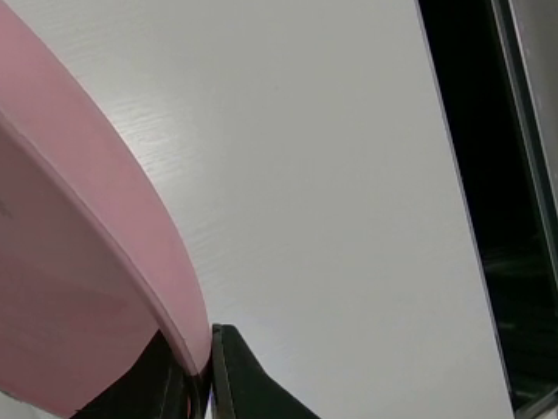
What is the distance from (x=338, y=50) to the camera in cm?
48.8

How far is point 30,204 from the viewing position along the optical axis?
0.148 metres

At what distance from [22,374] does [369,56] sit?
0.383 metres

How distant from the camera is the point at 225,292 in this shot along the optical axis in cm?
42.6

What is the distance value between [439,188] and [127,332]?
411 millimetres

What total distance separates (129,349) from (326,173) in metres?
0.315

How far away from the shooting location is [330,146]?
48.0 cm

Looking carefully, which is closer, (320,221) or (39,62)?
(39,62)

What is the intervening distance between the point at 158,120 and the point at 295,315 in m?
0.175

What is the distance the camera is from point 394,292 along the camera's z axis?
512 mm

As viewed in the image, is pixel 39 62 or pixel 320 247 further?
pixel 320 247

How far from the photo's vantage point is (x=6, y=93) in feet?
0.275

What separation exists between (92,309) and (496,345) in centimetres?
48.4

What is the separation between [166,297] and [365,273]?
15.82 inches

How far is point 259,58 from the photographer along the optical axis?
448 millimetres

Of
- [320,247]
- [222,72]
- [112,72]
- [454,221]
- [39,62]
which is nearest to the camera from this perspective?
[39,62]

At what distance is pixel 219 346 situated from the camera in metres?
0.121

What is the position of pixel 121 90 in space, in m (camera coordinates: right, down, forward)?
(-0.102, -0.076, 0.390)

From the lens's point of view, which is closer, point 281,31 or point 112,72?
point 112,72

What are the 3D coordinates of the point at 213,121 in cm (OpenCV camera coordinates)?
(-4.6, -6.0, 42.6)

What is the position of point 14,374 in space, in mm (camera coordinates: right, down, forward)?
(-96, 60, 209)

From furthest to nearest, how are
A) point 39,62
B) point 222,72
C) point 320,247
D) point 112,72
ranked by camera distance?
point 320,247 → point 222,72 → point 112,72 → point 39,62

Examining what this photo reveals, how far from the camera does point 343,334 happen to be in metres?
0.482
